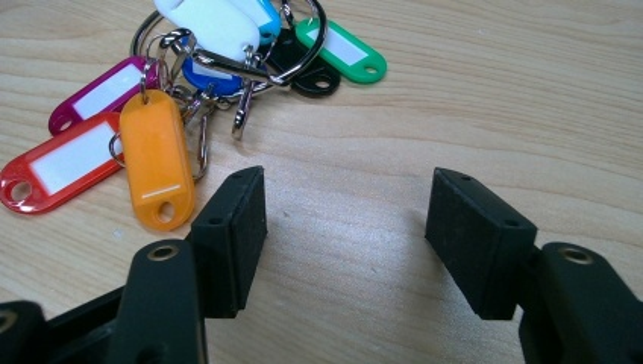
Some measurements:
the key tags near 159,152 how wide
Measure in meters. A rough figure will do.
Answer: ~0.02 m
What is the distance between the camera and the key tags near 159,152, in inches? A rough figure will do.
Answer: ~4 in
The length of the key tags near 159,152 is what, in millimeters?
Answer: ~47 mm
